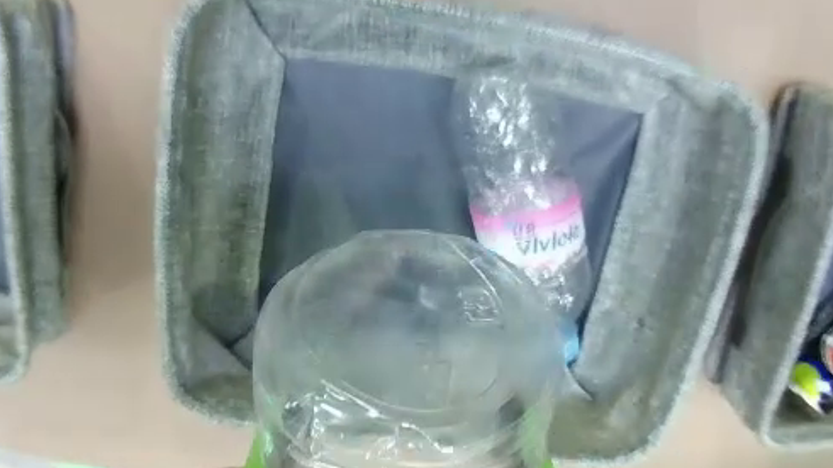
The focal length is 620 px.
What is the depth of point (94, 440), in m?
0.42
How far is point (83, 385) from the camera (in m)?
0.40
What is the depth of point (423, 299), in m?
0.11
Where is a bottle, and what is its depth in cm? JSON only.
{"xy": [521, 192], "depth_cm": 30.0}
